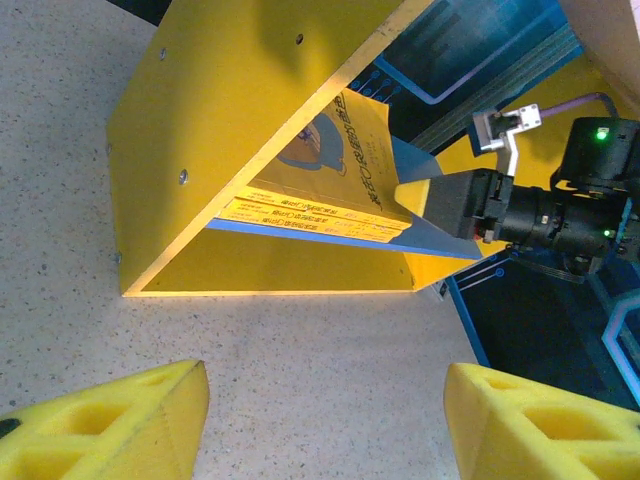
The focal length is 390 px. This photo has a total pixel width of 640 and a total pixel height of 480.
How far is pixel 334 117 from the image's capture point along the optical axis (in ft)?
1.214

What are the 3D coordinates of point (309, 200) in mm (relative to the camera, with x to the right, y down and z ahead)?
(-8, -29, 293)

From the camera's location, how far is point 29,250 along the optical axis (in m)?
0.315

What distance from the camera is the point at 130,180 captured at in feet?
1.172

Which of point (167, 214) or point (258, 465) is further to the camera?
point (258, 465)

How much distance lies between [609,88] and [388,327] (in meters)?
0.448

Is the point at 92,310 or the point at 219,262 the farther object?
the point at 219,262

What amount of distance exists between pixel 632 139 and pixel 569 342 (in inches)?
19.64

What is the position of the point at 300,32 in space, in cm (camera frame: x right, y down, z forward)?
(-1.0, -10.9, 20.3)

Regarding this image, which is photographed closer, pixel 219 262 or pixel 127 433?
pixel 127 433

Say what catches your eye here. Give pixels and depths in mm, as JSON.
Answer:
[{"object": "blue board", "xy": [435, 242], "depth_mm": 522}]

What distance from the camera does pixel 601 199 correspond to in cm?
36.1

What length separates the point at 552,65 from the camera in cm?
76.1

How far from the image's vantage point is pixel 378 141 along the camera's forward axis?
1.343 feet

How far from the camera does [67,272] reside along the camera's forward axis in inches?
12.87

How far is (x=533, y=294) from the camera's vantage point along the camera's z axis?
76.1 centimetres

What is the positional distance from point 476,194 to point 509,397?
0.290 metres

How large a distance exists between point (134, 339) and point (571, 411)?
0.345 metres
